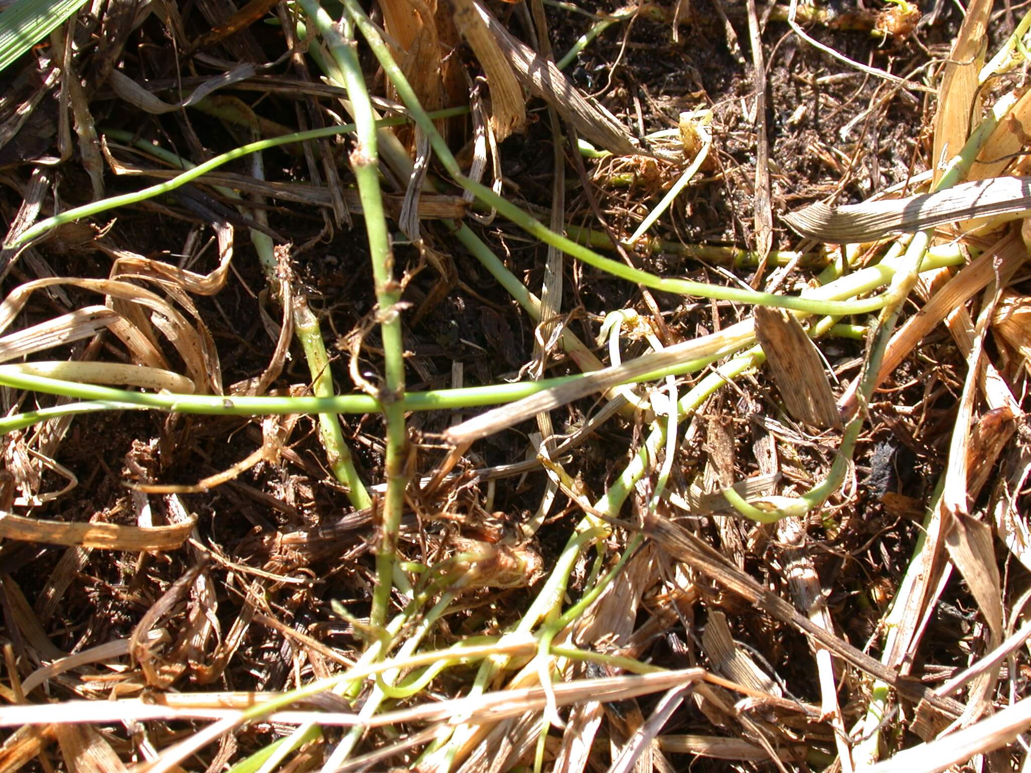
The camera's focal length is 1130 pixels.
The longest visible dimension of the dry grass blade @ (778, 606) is 6 cm.
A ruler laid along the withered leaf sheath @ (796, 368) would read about 2 cm.
